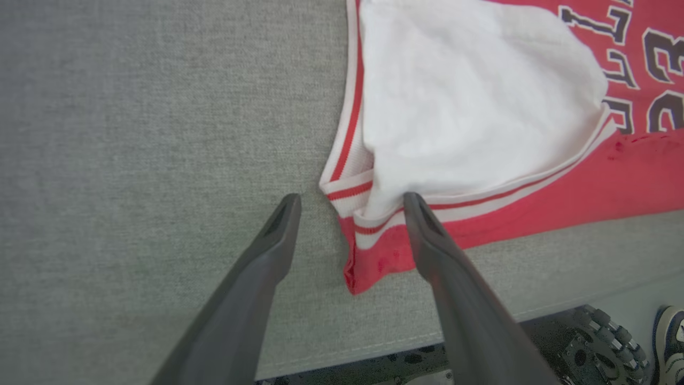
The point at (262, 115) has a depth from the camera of 0.115 m.
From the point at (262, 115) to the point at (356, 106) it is 0.043 m.
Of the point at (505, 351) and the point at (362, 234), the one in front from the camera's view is the point at (505, 351).
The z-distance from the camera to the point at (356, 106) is 0.119 m.
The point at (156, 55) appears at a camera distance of 0.107 m.
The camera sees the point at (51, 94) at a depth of 0.099 m.
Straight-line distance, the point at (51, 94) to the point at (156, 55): 0.044 m.
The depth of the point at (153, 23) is 0.106 m.
